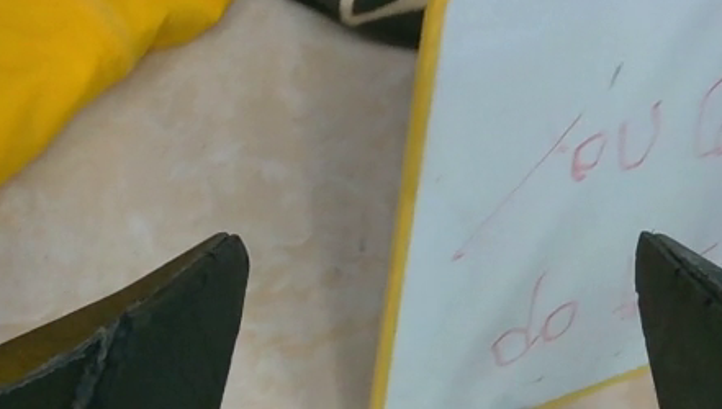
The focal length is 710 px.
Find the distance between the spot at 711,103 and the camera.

It's 350mm away.

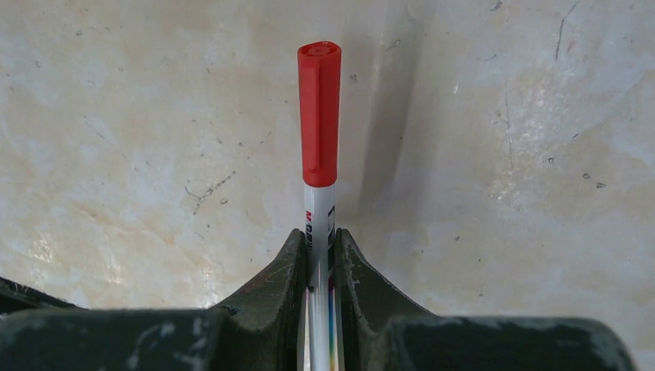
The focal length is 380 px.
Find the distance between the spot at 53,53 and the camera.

It's 165mm away.

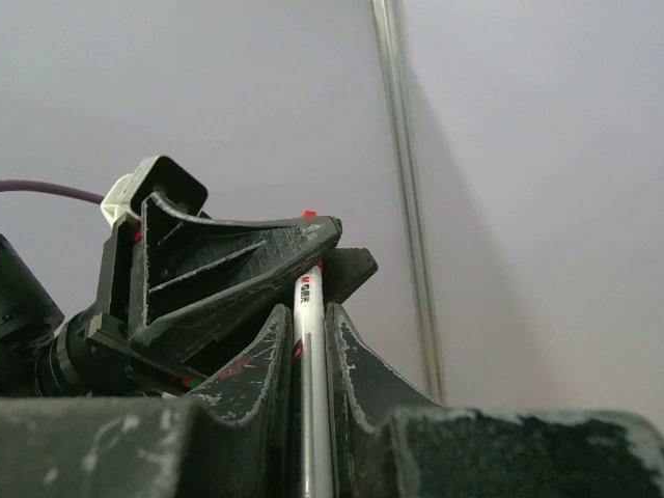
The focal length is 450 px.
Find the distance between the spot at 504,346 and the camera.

It's 830mm away.

